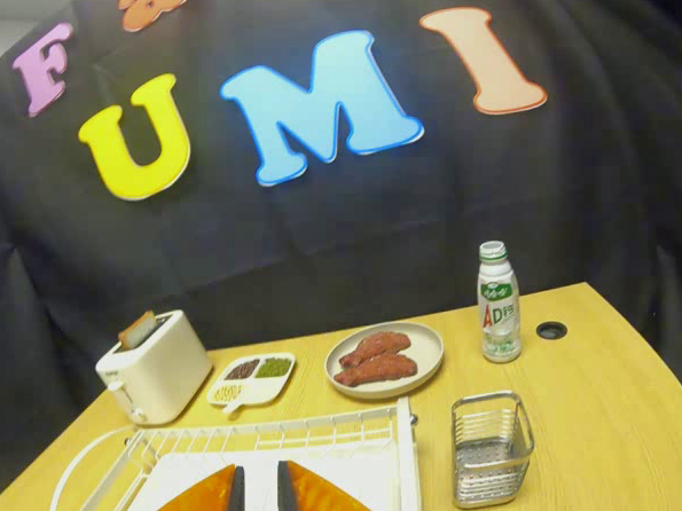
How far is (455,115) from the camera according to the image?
0.648 metres

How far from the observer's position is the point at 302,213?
0.743 metres

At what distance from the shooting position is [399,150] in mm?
684

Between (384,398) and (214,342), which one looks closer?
(384,398)

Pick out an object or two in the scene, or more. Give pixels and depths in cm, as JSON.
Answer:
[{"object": "dish rack", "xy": [232, 453], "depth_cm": 42.7}, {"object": "basket", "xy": [491, 449], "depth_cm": 32.4}]

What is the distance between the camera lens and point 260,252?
2.535 feet

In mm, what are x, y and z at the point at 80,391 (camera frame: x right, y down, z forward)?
(-810, 469, 898)

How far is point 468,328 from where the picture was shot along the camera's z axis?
0.626 meters

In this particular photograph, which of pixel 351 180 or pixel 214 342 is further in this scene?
pixel 214 342

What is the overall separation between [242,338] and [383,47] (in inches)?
31.34

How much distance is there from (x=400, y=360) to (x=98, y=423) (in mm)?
641

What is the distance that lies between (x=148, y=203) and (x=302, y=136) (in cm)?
37.9

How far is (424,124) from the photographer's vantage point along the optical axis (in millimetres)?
663

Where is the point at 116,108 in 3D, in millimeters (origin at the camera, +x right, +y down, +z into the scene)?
(-478, -418, 692)

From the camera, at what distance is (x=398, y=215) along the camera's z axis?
71.8 cm

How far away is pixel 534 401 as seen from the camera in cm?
39.1

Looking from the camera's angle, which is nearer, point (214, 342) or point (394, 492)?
point (394, 492)

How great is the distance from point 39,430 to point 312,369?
2.895 feet
